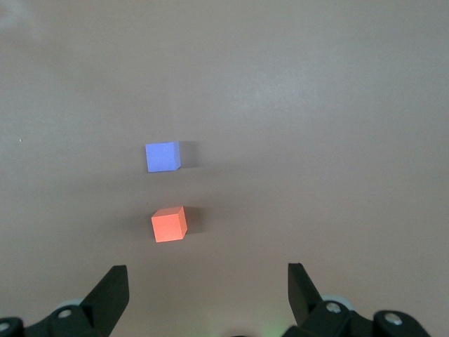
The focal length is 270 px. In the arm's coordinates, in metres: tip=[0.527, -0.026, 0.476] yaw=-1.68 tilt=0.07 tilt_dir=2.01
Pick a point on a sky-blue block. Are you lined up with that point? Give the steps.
Sky-blue block: pixel (163, 154)
Spot straight below the gripper: (231, 164)
Error right in the picture ≈ -0.143 m
Error up in the picture ≈ 0.030 m
Picture right, in the arm's axes = (cos(yaw), sin(yaw)) = (cos(-1.68), sin(-1.68)) = (-0.109, -0.994)
Picture up, in the arm's axes = (-sin(yaw), cos(yaw)) = (0.994, -0.109)
Move = error right × picture right + error up × picture up = -0.143 × (-0.109, -0.994) + 0.030 × (0.994, -0.109) = (0.045, 0.139) m
Target = tip + move = (0.527, -0.026) + (0.045, 0.139) = (0.572, 0.113) m
Length of the move = √(0.045² + 0.139²) = 0.146 m
Lined up (within 0.02 m)? 0.146 ≥ 0.02, so no
